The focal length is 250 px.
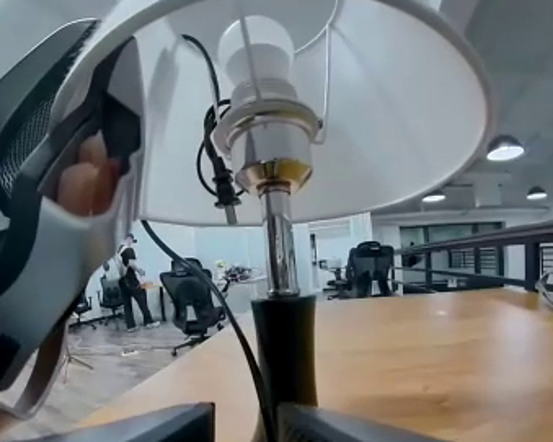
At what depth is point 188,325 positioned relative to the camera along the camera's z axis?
2.126 meters

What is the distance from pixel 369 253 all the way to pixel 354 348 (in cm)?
252.0

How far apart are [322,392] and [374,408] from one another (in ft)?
0.223

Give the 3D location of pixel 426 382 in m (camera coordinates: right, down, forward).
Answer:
(0.190, 0.183, 0.236)

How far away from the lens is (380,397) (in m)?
0.222

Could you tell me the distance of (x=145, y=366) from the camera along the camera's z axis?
6.332ft

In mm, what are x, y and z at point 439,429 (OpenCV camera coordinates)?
(154, 172, 149)

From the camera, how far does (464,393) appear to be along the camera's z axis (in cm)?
19.4

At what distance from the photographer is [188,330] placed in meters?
2.122

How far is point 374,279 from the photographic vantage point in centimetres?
270.6

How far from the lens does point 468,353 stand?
292 millimetres

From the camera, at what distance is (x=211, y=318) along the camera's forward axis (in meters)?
2.264

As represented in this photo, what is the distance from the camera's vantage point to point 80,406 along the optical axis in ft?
3.655

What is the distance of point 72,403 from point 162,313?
305.2cm

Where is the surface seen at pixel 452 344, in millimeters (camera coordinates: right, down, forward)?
(300, 187, 334)
